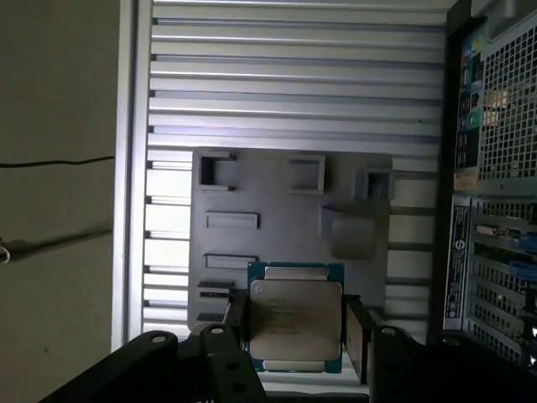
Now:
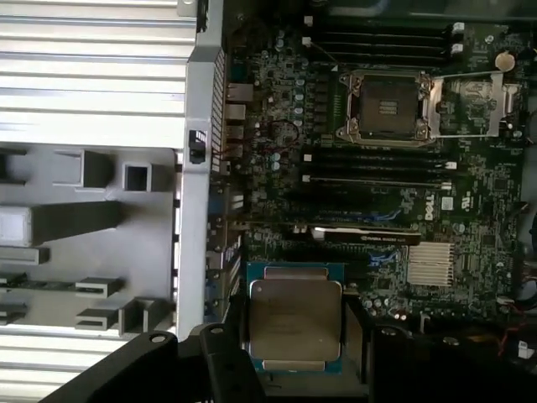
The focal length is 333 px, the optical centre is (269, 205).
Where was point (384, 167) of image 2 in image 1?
out of view
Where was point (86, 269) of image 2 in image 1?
hidden
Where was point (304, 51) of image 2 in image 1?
out of view
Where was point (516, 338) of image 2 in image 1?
out of view
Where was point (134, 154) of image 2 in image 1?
[352, 160]
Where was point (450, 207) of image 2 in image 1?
out of view
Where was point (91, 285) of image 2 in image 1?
hidden
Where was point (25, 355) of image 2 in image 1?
hidden
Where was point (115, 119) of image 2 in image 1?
[329, 124]
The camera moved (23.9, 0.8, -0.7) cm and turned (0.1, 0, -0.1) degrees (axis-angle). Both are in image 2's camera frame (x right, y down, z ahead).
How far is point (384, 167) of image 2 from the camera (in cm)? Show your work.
Same point in image 1: out of view, so can't triangulate
Depth ≈ 34.1 cm
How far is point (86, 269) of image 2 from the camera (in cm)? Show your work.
Same point in image 1: hidden, so can't triangulate
Depth ≈ 37.4 cm
